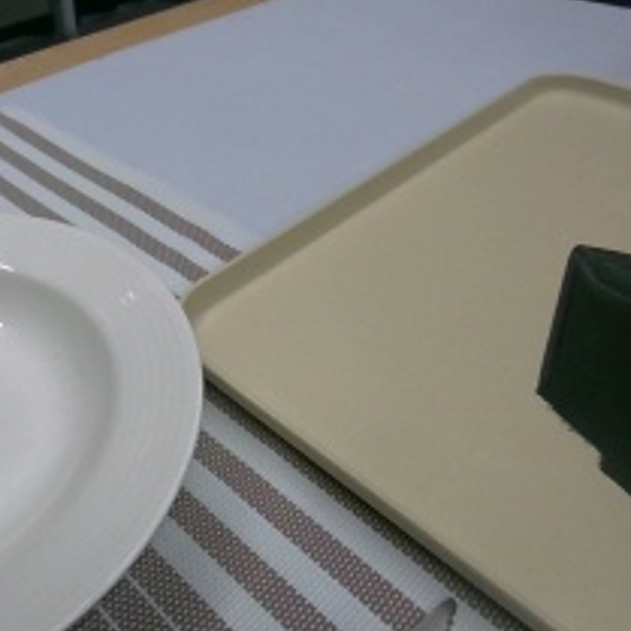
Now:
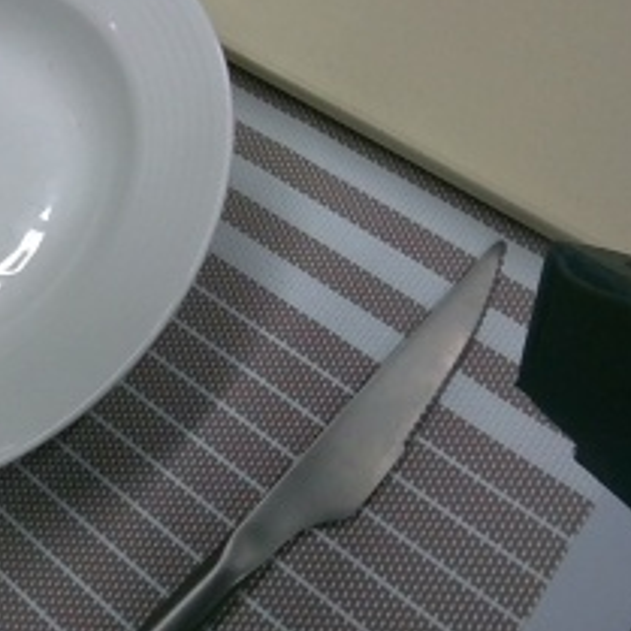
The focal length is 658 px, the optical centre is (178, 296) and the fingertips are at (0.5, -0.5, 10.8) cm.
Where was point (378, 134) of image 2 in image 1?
[335, 468]
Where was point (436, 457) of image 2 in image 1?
out of view
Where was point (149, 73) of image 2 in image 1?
[135, 375]
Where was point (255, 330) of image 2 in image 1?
out of view
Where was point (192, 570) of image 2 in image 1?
out of view
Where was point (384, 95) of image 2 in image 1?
[346, 436]
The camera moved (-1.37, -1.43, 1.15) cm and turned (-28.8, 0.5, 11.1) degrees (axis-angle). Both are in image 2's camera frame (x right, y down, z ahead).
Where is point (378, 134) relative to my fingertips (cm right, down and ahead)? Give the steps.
In image 1: (335, 468)
Lens distortion: small
Corrected for the turn = (335, 468) rotated by (28.8, -0.5, -11.1) degrees = (328, 98)
Shift in x = 328 - 378 = -50 px
Pixels from centre = 328 - 178 = 150 px
Depth = (focal length × move right - pixels from centre × move ahead) / shift = (658 × (-1.37) - 150 × 1.15) / (-50) = (-901.46 - 172.5) / (-50) = -1073.96 / (-50) = 21.5 cm
Right of the camera = (x - centre x) × depth / focal length = (378 - 178) × 21.5 / 658 = 6.5 cm
Down from the camera = (y - centre y) × depth / focal length = (134 - 296) × 21.5 / 658 = -5.3 cm
From the fingertips = (right, down, depth) - fingertips = (6.5, -5.3, 21.5) - (0.5, -0.5, 10.8) = (6.0, -4.8, 10.7) cm
Between the fingers? no
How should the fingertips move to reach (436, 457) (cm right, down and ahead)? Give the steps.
In image 1: out of view, so can't triangulate
Estimated depth ≈ 18.6 cm
Right of the camera = (x - centre x) × depth / focal length = (436 - 178) × 18.6 / 658 = 7.3 cm
Down from the camera = (y - centre y) × depth / focal length = (457 - 296) × 18.6 / 658 = 4.6 cm
From the fingertips = (right, down, depth) - fingertips = (7.3, 4.6, 18.6) - (0.5, -0.5, 10.8) = (6.8, 5.1, 7.8) cm
Between the fingers? no
